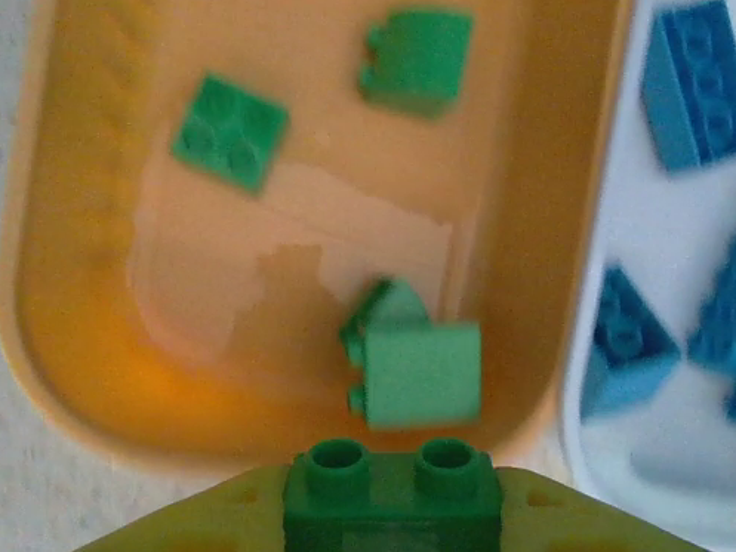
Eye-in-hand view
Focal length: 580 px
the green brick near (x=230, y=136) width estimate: 3.1 centimeters.
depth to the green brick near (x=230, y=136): 19.7 centimeters.
